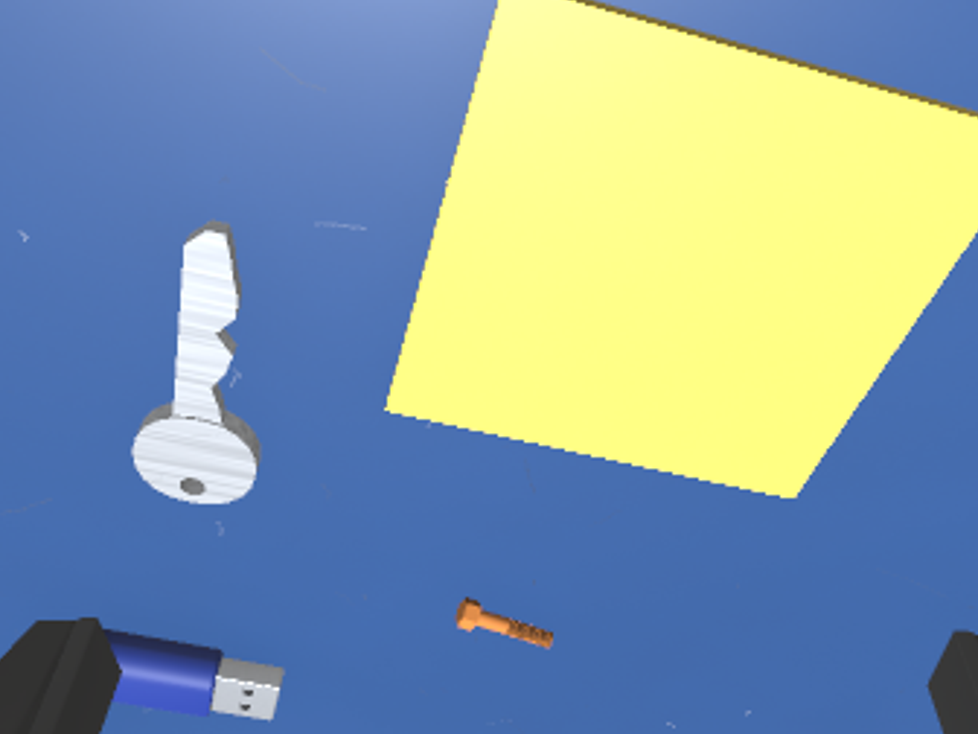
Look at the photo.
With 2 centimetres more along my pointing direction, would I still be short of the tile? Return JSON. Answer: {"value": true}
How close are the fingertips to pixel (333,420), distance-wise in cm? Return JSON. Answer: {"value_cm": 6.3}
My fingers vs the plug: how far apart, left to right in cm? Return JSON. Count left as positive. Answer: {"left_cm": 6.1}
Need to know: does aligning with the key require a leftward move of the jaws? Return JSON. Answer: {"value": true}
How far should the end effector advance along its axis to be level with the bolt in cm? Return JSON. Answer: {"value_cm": 4.8}
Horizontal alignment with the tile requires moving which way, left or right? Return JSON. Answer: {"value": "right"}
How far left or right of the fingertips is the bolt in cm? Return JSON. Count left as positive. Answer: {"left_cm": 0.4}
